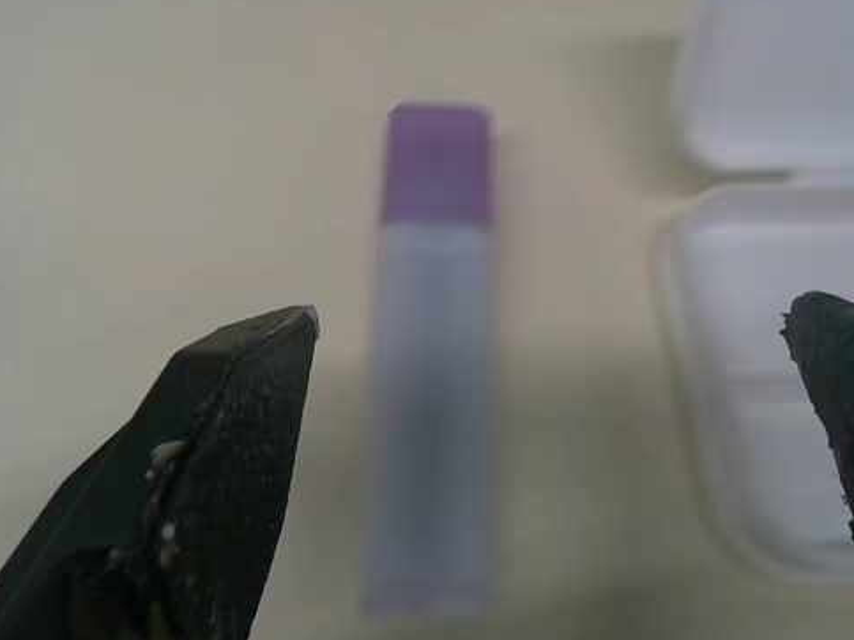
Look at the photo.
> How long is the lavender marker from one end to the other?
Judging from the image, the lavender marker is about 4.8 inches long.
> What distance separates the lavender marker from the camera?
Relative to the camera, the lavender marker sits at a depth of 6.2 inches.
